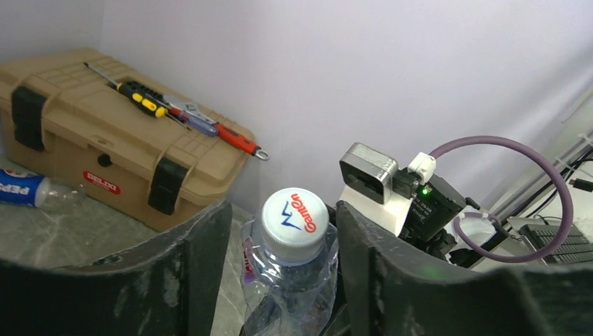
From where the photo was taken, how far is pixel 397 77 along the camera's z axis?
24.68 inches

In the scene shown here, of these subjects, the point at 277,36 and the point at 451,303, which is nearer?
the point at 451,303

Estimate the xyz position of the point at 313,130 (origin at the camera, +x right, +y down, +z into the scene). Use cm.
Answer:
(4.2, -9.2, 70.8)

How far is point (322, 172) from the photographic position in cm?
75.4

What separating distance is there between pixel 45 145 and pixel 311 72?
0.522m

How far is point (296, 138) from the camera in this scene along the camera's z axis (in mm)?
723

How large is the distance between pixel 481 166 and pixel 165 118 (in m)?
0.695

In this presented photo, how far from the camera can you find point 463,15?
56.2cm

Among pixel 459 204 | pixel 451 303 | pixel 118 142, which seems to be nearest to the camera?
pixel 451 303

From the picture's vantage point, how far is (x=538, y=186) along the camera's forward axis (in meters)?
0.621

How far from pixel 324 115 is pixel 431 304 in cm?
65.7

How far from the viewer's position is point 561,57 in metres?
0.574

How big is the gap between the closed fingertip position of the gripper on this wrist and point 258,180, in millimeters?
657

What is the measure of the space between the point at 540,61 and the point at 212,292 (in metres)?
0.739

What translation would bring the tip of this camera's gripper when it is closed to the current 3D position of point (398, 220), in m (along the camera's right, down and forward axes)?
(0.090, 0.024, 0.099)

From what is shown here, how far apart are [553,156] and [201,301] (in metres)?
0.782

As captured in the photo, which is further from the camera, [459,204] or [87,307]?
[459,204]

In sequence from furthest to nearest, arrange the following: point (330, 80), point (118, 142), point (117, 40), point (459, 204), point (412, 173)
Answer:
point (117, 40) → point (330, 80) → point (118, 142) → point (459, 204) → point (412, 173)

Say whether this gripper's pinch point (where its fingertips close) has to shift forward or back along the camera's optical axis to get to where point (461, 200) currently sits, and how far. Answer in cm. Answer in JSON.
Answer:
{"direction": "forward", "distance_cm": 13.6}

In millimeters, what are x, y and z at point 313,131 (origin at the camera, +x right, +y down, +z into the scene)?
(42, -90, 709)

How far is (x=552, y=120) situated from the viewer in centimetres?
62.5

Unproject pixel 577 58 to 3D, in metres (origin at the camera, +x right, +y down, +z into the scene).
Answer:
(0.540, -0.213, 0.573)

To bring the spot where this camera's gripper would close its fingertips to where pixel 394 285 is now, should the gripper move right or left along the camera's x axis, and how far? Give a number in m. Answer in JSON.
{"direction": "right", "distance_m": 0.024}

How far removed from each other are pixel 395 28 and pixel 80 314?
65.8 centimetres

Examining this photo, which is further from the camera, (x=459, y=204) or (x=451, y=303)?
(x=459, y=204)

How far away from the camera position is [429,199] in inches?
10.86

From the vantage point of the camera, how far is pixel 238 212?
79.1cm
